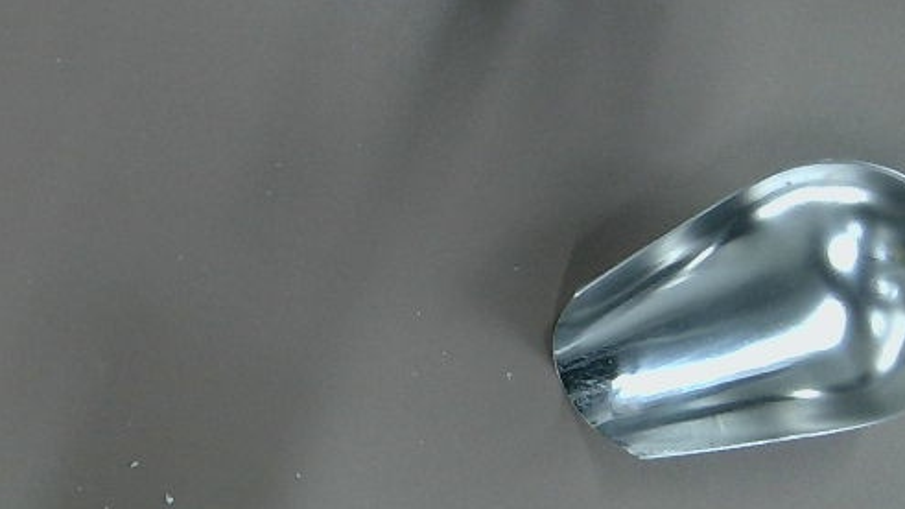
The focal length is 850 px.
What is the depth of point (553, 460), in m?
0.339
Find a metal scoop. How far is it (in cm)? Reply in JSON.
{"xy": [780, 319], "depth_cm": 32.1}
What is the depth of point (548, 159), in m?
0.349
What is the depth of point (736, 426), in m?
0.326
